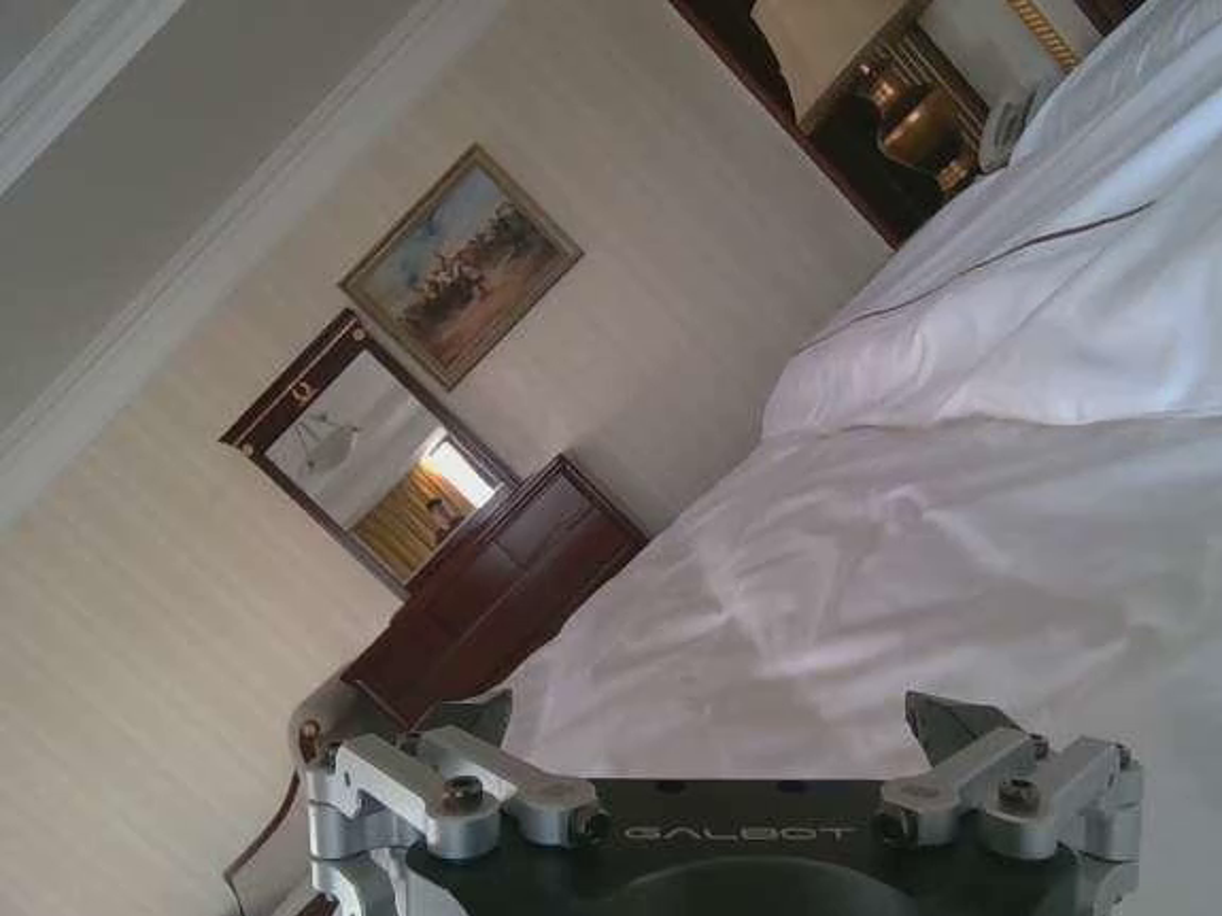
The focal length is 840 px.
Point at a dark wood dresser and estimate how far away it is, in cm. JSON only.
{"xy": [506, 583], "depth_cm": 308.6}
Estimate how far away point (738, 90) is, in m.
3.375
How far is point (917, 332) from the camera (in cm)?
84.7
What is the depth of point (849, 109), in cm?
322.9
